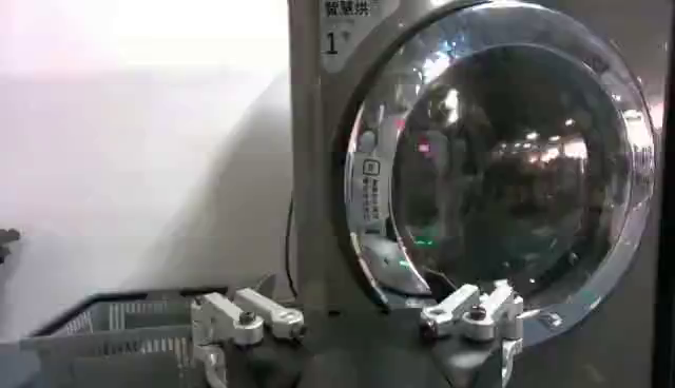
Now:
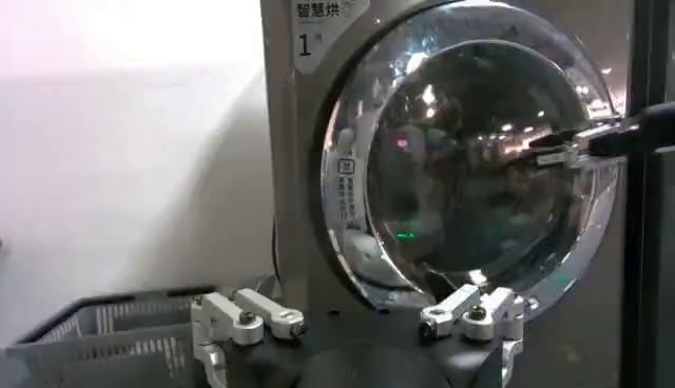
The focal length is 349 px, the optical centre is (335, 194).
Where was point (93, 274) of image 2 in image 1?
[107, 270]
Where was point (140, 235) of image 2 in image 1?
[155, 233]
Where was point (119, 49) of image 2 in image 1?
[144, 49]
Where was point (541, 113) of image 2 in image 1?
[569, 122]
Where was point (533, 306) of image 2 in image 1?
[555, 322]
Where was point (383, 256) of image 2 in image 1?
[403, 262]
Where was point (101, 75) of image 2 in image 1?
[125, 74]
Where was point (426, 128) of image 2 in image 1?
[449, 133]
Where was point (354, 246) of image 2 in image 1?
[374, 250]
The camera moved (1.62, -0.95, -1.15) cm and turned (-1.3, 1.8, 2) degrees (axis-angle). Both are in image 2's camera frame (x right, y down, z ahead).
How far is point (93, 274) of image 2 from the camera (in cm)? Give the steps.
Same point in image 1: (107, 270)
Lens distortion: small
Corrected for the turn = (107, 270) rotated by (1.3, -1.8, -2) degrees = (95, 271)
Parallax in y = 271 − 274 = -3 px, too small to triangulate
Depth ≈ 115.9 cm
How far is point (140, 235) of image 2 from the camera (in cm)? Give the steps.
Same point in image 1: (155, 233)
Lens distortion: small
Corrected for the turn = (155, 233) rotated by (1.3, -1.8, -2) degrees = (143, 232)
Parallax in x = 143 − 140 = 3 px, too small to triangulate
Depth ≈ 114.8 cm
